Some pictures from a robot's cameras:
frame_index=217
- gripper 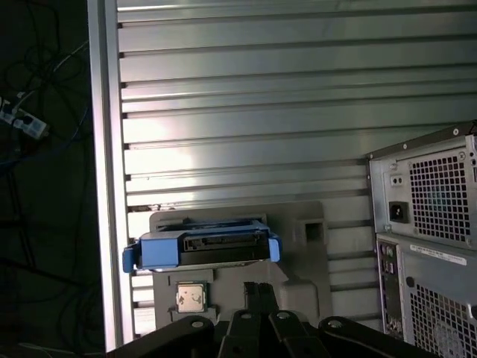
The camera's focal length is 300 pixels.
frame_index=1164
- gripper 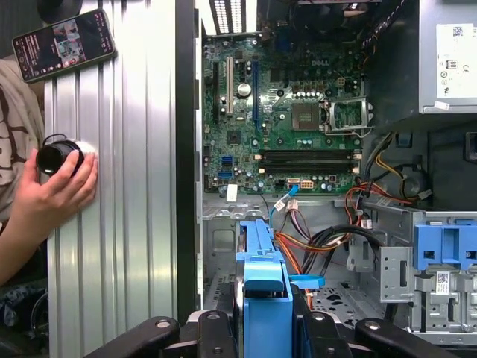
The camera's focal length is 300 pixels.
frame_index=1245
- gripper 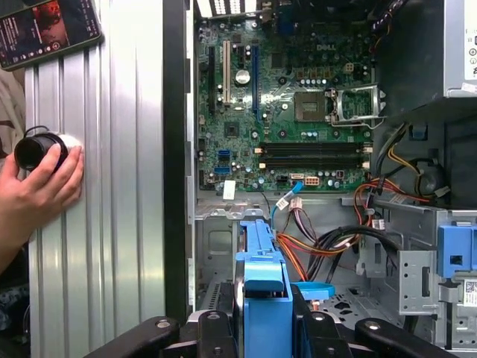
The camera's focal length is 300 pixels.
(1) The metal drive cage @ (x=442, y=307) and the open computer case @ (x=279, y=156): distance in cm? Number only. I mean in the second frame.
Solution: 27.2
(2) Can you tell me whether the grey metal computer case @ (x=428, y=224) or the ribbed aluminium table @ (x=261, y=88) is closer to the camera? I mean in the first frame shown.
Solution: grey metal computer case
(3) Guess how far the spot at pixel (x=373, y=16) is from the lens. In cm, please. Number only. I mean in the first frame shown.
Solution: 39.2
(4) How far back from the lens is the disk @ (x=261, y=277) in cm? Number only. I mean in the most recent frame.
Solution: 12.8
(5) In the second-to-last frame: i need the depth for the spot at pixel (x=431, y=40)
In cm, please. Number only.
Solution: 30.9
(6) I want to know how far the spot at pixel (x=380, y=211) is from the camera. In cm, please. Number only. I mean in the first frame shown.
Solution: 36.7
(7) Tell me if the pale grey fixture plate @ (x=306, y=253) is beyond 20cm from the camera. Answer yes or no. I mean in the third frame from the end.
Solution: Yes.
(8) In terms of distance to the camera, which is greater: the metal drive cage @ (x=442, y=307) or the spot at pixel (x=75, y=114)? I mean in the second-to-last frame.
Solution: spot at pixel (x=75, y=114)
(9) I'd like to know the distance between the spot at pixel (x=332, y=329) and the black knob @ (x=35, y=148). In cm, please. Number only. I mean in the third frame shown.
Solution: 44.2
